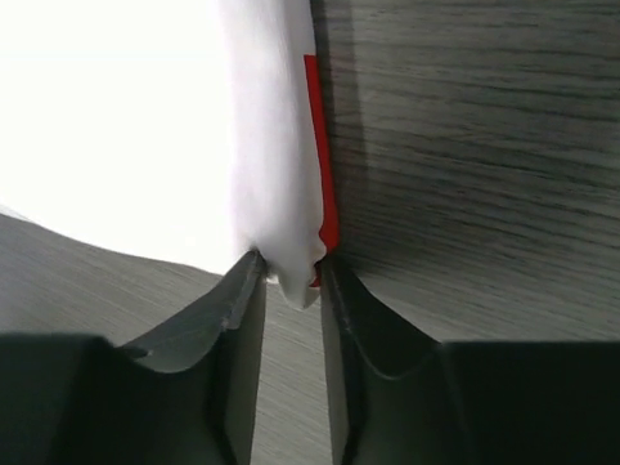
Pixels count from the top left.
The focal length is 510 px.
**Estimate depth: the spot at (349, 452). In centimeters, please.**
roughly 6.3 cm

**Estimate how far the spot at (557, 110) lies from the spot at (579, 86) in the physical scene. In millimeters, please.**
roughly 6 mm

